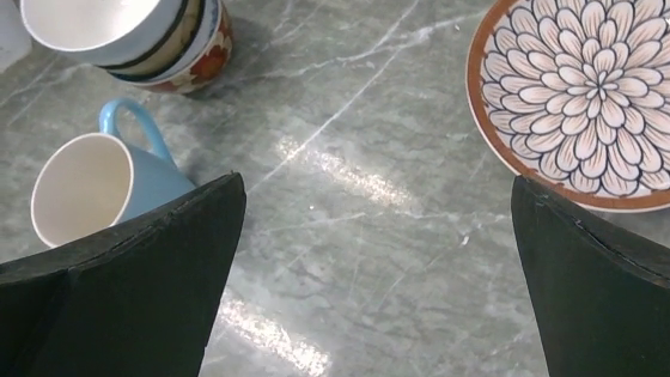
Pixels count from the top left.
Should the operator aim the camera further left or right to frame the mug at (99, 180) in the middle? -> left
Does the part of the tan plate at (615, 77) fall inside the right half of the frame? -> yes
